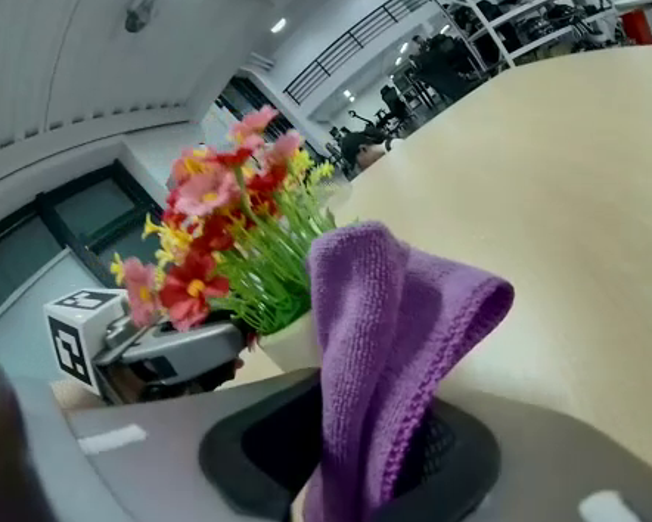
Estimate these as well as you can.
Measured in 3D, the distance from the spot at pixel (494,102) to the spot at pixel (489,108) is 3.8cm.
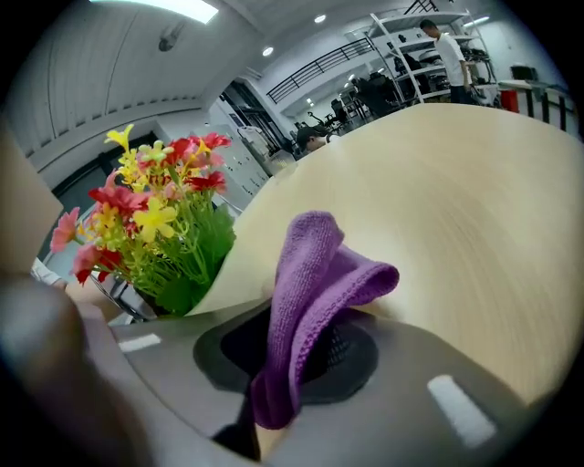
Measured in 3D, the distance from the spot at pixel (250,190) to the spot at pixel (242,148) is 93.1cm.
